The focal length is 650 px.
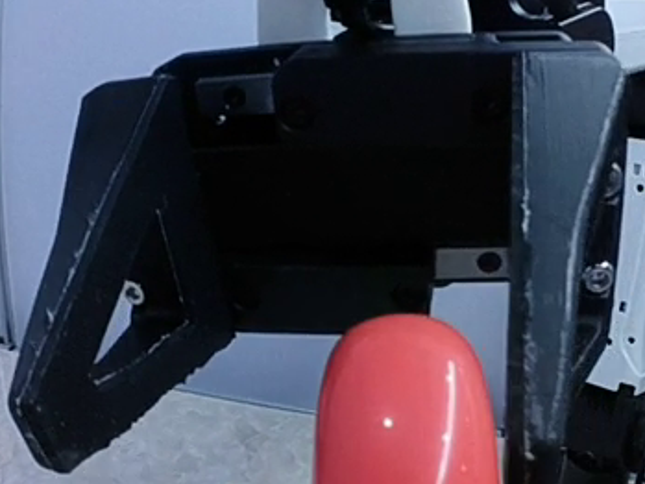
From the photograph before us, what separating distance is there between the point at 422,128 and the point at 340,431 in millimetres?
81

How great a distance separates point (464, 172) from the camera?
0.135 m

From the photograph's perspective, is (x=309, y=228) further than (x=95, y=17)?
No

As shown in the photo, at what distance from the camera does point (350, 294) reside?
0.493 ft

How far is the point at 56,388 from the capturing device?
0.089 m

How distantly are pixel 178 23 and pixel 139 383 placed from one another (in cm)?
68.8

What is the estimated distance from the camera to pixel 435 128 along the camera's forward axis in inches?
5.11

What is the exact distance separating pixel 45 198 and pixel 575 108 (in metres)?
0.838

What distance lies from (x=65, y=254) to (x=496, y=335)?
2.230 ft

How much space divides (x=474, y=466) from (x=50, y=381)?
2.39 inches

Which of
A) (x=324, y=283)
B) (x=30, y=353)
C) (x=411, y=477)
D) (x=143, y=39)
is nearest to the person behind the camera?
(x=411, y=477)

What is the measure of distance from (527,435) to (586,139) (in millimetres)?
50

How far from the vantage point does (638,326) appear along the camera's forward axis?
17.45 inches

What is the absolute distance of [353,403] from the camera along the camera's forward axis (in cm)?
6.6

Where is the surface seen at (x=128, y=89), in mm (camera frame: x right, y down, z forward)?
(-41, -31, 129)

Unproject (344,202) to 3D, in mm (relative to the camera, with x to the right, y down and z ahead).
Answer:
(5, -9, 145)

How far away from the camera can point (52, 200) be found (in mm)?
827

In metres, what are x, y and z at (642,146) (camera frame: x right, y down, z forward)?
(0.231, -0.068, 0.430)

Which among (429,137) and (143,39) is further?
(143,39)

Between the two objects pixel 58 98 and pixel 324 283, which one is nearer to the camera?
pixel 324 283

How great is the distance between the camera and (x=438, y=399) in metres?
0.065

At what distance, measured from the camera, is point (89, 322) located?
99 mm

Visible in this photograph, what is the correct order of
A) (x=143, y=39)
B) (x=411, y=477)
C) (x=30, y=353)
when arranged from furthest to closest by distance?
(x=143, y=39) > (x=30, y=353) > (x=411, y=477)
